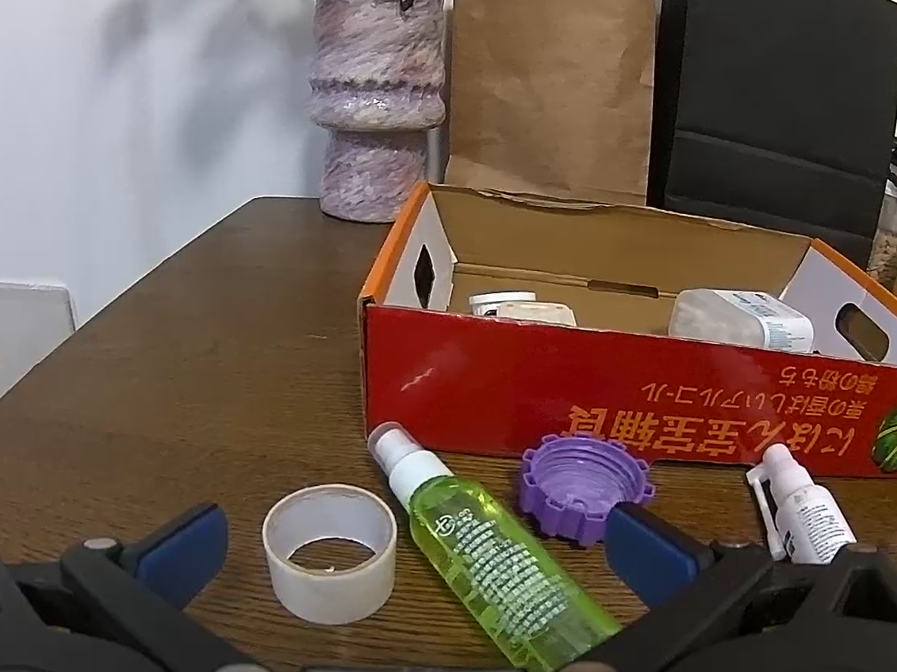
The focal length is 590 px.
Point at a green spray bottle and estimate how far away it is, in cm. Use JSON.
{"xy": [502, 574], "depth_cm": 16.8}
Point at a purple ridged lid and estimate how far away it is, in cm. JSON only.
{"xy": [577, 478], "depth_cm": 23.3}
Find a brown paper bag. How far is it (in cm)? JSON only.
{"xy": [550, 56], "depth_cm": 50.8}
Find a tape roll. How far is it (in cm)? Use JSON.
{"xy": [331, 510], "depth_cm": 20.6}
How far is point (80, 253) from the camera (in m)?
0.76
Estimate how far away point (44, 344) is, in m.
0.83
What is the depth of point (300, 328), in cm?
36.6
